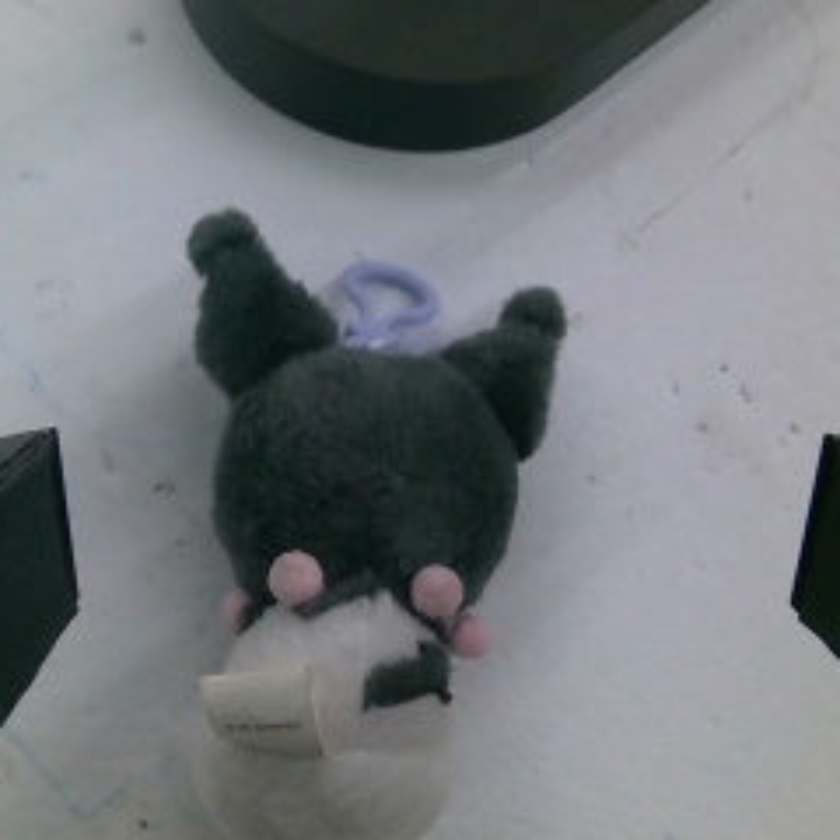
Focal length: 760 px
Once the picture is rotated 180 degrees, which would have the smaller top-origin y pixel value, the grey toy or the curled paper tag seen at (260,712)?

the curled paper tag

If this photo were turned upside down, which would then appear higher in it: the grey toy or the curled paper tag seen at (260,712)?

the curled paper tag

